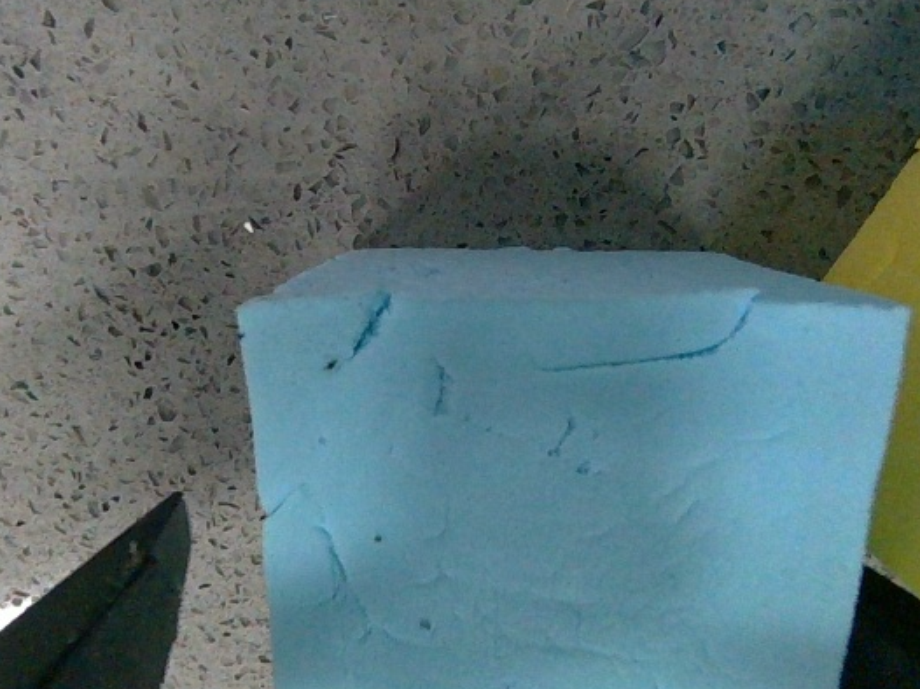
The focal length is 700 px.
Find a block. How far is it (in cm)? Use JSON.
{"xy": [572, 521], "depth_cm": 6.7}
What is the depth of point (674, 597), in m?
0.068
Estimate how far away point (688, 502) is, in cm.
6.6
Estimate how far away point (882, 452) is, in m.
0.063
